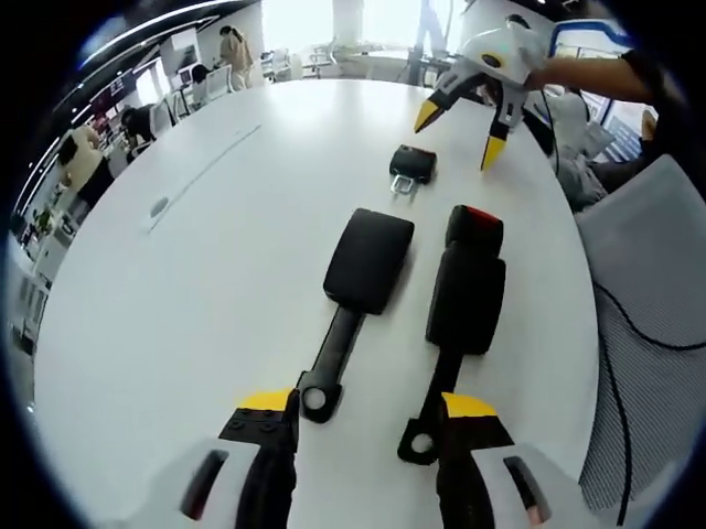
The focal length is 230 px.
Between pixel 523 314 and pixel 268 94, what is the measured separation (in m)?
0.747

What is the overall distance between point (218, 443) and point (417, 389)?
0.126m

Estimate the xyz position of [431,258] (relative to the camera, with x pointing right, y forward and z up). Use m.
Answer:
(0.059, 0.195, 0.021)

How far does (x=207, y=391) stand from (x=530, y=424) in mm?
254

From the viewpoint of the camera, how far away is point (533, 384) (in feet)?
0.464

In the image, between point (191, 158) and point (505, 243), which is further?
point (191, 158)

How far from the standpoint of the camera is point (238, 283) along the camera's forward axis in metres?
0.180

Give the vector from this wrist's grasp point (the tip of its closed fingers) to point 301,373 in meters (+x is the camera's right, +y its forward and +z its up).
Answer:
(-0.044, 0.027, -0.002)

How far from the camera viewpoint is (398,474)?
0.115 m

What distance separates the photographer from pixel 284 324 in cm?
16.5

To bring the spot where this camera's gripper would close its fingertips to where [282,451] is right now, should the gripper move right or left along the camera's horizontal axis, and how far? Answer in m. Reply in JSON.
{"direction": "left", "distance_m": 0.031}

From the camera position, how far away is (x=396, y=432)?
0.426ft

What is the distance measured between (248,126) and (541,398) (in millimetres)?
583

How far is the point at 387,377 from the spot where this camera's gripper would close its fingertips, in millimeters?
36

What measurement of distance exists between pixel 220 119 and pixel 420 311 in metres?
0.616

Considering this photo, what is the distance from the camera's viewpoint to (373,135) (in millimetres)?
299

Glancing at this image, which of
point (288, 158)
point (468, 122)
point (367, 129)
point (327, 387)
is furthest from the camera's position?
point (468, 122)

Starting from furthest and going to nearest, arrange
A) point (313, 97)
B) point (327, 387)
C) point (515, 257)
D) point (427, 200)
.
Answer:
point (313, 97) > point (427, 200) > point (515, 257) > point (327, 387)

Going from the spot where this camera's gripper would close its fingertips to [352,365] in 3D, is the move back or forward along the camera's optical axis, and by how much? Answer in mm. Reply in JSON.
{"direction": "forward", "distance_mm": 37}

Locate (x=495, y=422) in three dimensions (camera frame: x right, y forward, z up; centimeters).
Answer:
(5.2, 6.9, -5.5)

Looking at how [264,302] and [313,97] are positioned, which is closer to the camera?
[264,302]

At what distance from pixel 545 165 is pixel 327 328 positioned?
0.493 metres

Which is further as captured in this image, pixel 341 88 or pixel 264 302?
pixel 341 88

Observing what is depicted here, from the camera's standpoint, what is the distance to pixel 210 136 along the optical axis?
338 mm

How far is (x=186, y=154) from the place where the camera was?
0.308m

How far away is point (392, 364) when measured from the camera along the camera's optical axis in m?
0.153

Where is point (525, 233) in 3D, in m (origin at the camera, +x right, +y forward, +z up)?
(0.187, 0.217, 0.057)
